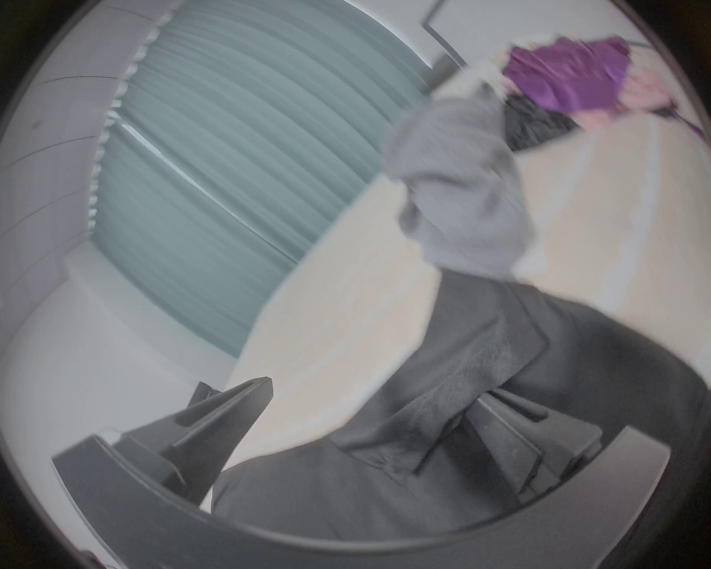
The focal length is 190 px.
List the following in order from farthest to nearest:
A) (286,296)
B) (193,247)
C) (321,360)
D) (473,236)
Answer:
(193,247)
(286,296)
(321,360)
(473,236)

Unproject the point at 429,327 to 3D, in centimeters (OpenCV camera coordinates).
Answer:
(5.4, 3.1, 13.3)

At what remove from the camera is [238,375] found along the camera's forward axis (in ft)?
2.086

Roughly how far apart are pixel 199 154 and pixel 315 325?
1.573 meters

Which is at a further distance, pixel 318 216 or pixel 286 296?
pixel 318 216

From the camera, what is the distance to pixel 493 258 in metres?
0.104

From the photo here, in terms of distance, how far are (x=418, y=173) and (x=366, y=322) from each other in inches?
6.54

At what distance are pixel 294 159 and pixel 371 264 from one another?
118.5 centimetres

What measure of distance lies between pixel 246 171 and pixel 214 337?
6.008 ft

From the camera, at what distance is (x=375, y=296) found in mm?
241

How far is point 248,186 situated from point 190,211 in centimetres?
56.7

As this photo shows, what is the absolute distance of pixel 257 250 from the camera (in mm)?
1404

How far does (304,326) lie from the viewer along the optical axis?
0.379 meters

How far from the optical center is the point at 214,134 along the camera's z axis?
902 mm

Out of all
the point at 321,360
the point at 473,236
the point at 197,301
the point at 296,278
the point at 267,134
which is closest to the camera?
the point at 473,236

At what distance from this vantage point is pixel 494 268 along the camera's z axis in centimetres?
10.6

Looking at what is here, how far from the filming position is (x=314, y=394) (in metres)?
0.210

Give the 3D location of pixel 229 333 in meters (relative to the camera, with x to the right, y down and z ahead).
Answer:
(-1.406, 0.544, 1.860)

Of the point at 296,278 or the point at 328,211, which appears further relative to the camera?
the point at 328,211

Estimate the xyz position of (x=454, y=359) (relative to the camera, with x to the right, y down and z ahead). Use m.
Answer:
(0.059, 0.044, 0.101)

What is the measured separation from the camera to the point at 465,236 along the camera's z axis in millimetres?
110

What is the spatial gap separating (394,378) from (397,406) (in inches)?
0.93

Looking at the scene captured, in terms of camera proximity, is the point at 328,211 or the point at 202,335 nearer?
the point at 328,211
